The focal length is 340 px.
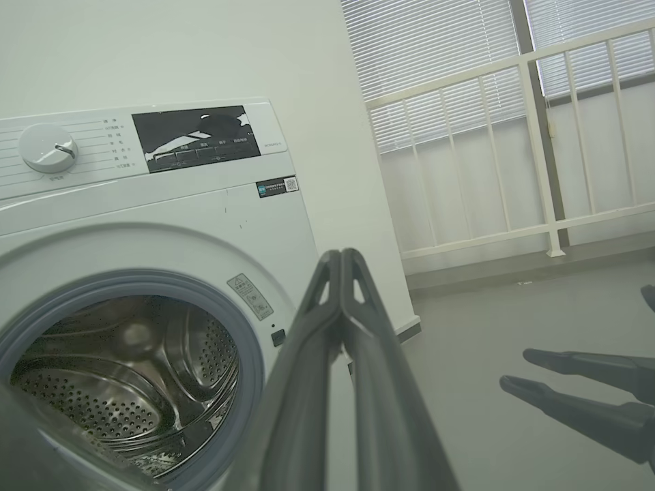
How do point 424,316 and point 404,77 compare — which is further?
point 404,77

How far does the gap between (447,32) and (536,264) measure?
134.8 cm

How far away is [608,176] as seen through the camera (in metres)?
1.581

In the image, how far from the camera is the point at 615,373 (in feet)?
0.685

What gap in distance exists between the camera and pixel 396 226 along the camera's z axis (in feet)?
6.727

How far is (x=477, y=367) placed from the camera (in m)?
1.094

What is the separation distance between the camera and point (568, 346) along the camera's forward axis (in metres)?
1.032

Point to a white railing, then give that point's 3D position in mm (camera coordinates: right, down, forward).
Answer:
(570, 137), at (1259, -562, 1599)

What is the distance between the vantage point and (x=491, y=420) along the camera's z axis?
859 mm

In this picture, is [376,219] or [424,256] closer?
[376,219]

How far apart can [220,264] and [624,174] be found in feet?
6.631

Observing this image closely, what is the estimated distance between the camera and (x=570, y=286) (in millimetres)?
1413

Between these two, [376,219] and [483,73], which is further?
[483,73]

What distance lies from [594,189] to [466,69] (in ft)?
3.076

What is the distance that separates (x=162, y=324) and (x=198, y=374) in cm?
15.3

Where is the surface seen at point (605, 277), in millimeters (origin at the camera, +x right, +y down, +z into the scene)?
(1243, 145, 1379)

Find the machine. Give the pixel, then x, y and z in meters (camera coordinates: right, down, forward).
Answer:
(127, 205), at (-0.250, -0.050, 0.437)

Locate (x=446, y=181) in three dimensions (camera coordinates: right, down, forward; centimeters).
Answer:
(69.5, -37.4, 190.4)

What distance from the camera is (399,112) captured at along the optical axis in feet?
6.186
